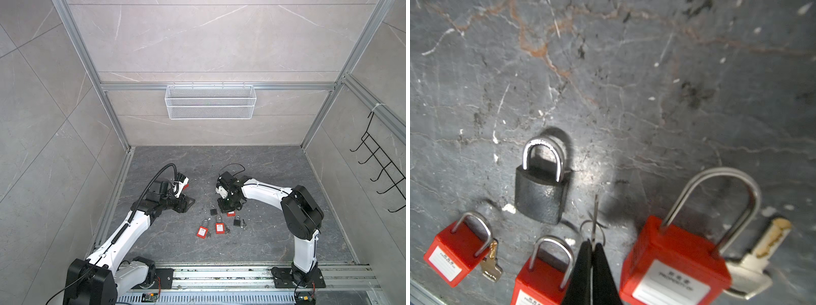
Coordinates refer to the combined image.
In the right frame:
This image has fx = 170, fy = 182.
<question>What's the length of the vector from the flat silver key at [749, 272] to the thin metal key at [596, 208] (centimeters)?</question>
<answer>8.7 centimeters</answer>
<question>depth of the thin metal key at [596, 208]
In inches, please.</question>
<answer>4.1 inches</answer>
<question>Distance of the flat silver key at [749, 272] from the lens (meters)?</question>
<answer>0.101 meters</answer>
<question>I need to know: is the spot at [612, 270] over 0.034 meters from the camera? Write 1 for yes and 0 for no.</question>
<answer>1</answer>
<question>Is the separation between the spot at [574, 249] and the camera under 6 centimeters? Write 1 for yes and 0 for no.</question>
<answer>0</answer>
